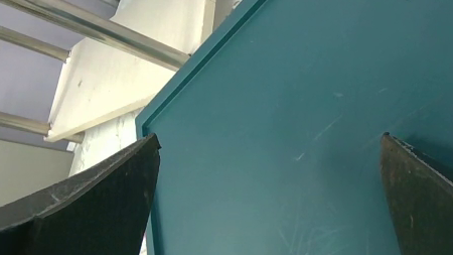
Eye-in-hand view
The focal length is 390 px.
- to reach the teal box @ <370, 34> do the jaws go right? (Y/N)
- Y
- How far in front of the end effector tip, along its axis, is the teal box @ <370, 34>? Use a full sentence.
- The fingertips would draw level with the teal box @ <370, 34> after a forward move of 54 mm.
